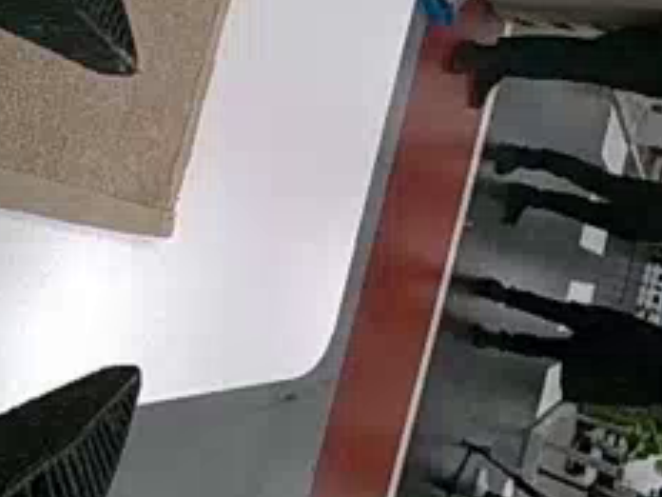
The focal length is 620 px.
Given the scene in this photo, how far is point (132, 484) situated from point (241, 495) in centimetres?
50.4

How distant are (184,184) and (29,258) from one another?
9.1 centimetres

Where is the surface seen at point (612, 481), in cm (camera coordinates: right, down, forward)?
(321.8, 266.0, 695.0)

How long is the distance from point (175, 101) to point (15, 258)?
0.358 feet

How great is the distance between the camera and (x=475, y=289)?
11.562 feet

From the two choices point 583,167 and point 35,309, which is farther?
point 583,167

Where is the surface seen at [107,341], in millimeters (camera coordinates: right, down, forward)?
(-114, 47, 330)

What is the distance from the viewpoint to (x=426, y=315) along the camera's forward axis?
2.987m

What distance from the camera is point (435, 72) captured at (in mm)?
2464

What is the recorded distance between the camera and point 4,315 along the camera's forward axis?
0.917 feet

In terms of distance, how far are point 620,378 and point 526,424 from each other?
2.673m

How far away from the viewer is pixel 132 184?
318mm

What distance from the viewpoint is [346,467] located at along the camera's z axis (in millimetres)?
2608

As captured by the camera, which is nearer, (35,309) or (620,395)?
(35,309)

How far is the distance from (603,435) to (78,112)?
7.895 meters

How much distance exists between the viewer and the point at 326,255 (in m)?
0.486

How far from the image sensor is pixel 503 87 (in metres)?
3.160

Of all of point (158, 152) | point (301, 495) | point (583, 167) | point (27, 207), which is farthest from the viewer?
point (583, 167)

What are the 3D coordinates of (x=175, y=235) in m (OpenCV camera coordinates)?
(-0.085, -0.008, 0.351)

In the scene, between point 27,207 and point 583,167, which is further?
point 583,167

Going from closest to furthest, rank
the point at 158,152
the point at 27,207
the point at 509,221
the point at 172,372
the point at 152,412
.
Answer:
the point at 27,207 < the point at 158,152 < the point at 172,372 < the point at 152,412 < the point at 509,221

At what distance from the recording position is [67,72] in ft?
0.899

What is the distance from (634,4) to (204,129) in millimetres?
2566
